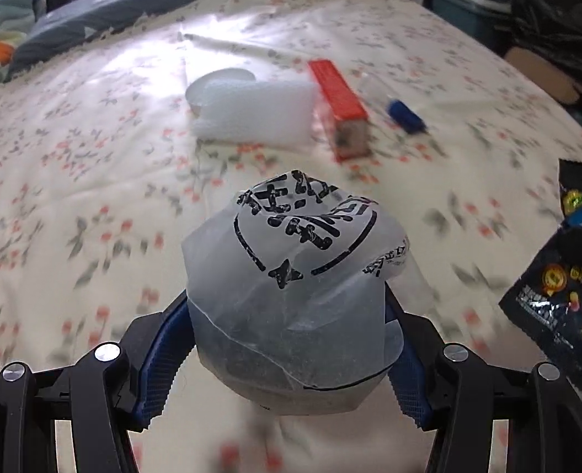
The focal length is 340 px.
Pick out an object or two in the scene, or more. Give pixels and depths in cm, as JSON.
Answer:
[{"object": "small blue-capped tube", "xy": [404, 117], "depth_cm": 31.9}, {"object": "red box", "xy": [338, 105], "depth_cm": 28.6}, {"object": "bubble-wrap pouch", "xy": [250, 111], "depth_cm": 31.5}]

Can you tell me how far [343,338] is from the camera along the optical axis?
0.08m

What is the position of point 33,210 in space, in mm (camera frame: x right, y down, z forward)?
(-279, -21, 291)

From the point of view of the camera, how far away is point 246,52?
1.515 ft

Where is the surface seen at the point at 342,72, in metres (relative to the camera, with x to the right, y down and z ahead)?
(0.070, -0.216, 0.408)

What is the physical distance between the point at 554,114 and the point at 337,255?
1.632 ft

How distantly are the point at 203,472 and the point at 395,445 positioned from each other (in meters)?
0.11

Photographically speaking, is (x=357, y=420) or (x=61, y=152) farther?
(x=61, y=152)

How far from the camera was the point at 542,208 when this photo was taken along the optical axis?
10.03 inches

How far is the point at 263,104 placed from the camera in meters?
0.31

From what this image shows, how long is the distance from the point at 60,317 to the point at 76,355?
0.04 meters

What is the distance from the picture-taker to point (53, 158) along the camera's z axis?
1.134ft

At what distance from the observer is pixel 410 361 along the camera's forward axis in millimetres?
79

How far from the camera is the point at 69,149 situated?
0.35 m

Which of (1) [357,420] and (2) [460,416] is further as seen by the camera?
(1) [357,420]

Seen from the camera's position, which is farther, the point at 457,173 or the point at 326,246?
the point at 457,173

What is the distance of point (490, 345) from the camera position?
19.0cm

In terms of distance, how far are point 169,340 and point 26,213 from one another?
32.9 cm
